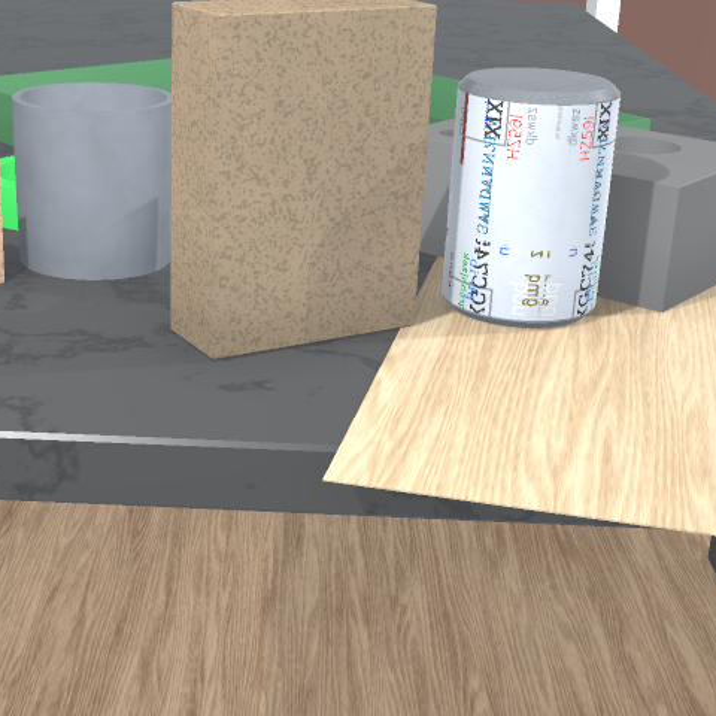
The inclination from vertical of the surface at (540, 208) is 0°.
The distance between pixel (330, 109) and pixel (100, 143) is 14 cm.
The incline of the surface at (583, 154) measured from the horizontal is 90°.
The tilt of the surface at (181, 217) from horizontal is 90°.
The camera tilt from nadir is 69°.
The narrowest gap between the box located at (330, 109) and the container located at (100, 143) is 8 cm.
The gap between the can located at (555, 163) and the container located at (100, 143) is 14 cm.
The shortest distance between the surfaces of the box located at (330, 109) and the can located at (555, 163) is 3 cm.
